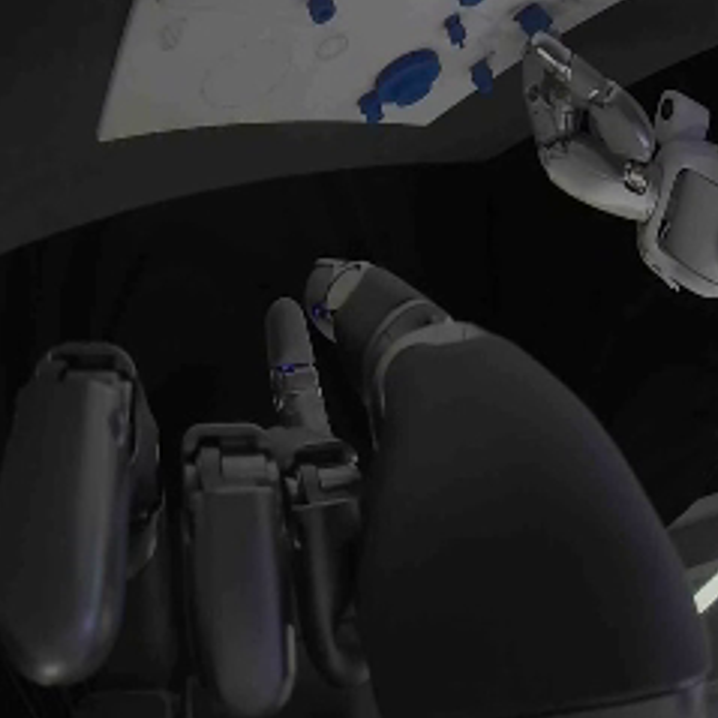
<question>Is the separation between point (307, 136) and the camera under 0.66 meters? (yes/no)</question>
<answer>Yes</answer>
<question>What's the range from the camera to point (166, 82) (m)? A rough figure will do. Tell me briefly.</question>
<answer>The estimated depth of point (166, 82) from the camera is 0.21 meters.</answer>
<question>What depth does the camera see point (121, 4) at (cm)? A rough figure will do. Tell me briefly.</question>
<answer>The camera sees point (121, 4) at a depth of 15 centimeters.</answer>
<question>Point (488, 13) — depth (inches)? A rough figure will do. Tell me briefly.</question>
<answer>Point (488, 13) appears at a camera distance of 10 inches.</answer>
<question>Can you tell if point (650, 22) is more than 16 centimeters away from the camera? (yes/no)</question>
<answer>Yes</answer>
